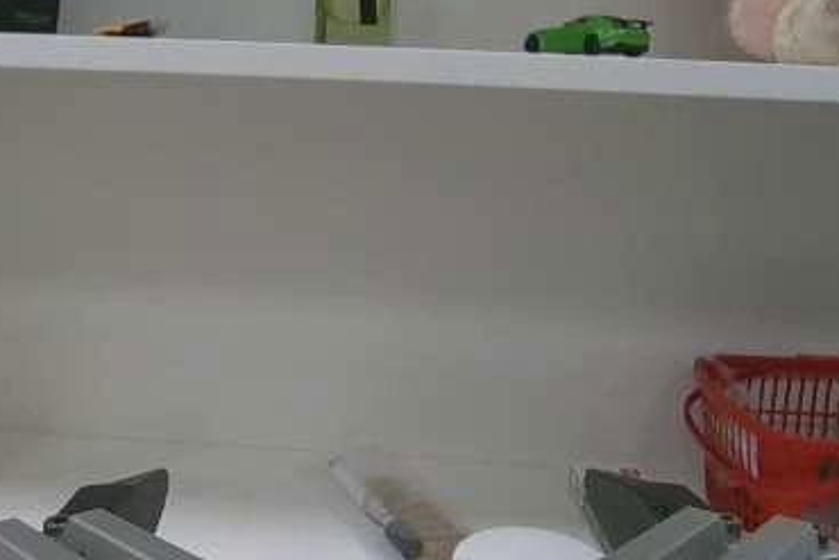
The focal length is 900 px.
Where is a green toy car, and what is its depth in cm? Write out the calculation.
Pixel: (586, 37)
Edges: (527, 36), (651, 36)
Size in the image = 651 - 527 = 124 px
Actual size ~ 7.8 cm
Depth = focal length * actual size / size in the image = 900 * 7.8 / 124 = 56.6 cm
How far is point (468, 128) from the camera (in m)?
0.72
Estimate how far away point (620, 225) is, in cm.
72.8
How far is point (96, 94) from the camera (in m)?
0.73
